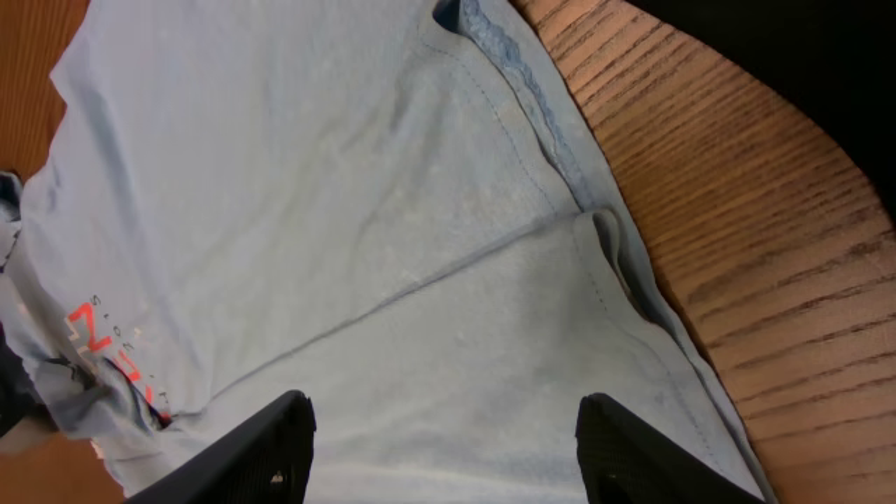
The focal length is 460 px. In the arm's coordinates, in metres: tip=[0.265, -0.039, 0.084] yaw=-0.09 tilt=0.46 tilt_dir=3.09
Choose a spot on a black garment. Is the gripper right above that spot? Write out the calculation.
Black garment: pixel (814, 46)
Spot straight below the gripper: (556, 245)
Gap right in the image: about 0.060 m
Gap up in the image: about 0.070 m
Image right, in the arm's axes = (cos(yaw), sin(yaw)) = (cos(-0.09), sin(-0.09)) = (0.996, -0.090)
Image up, in the arm's axes = (-sin(yaw), cos(yaw)) = (0.090, 0.996)
Move = gap right * image right + gap up * image up = 0.060 * (0.996, -0.090) + 0.070 * (0.090, 0.996) = (0.066, 0.064) m
New position = tip + move = (0.265, -0.039) + (0.066, 0.064) = (0.331, 0.025) m
Distance to move = sqrt(0.066^2 + 0.064^2) = 0.092 m
Lined up (within 0.02 m)? 0.092 >= 0.02, so no
